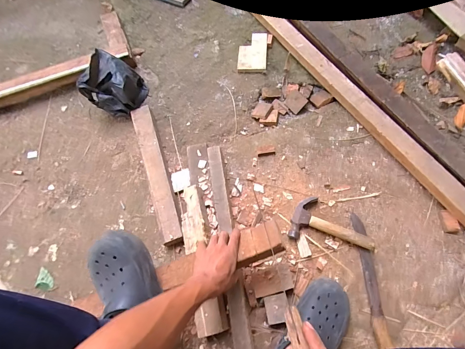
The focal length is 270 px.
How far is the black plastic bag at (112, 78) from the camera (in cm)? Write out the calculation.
Opposite edges: (85, 69), (143, 102)
Real size ~ 21.4 cm
Size in the image = sqrt((143 - 85)**2 + (102 - 69)**2) = 67 px
Distance = focal length * real size / size in the image = 270 * 21.4 / 67 = 86.2 cm
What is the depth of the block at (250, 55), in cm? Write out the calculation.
Opposite edges: (253, 32), (253, 72)
Real size ~ 14.2 cm
Size in the image = 72 - 32 = 40 px
Distance = focal length * real size / size in the image = 270 * 14.2 / 40 = 95.8 cm
